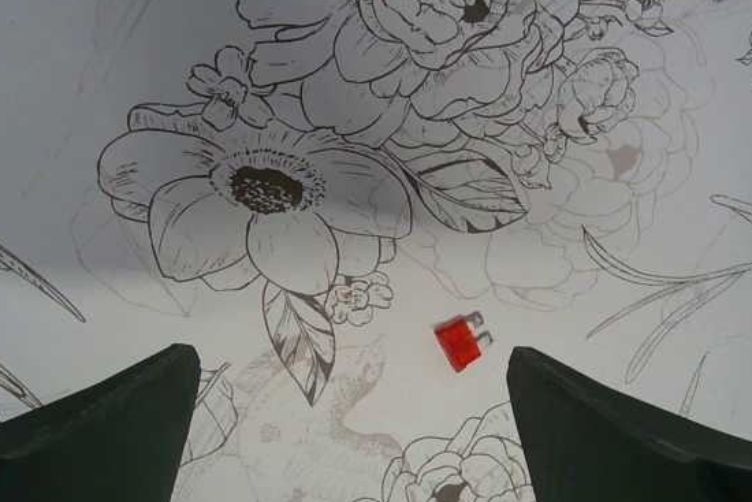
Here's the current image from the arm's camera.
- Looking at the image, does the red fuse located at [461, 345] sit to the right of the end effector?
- Yep
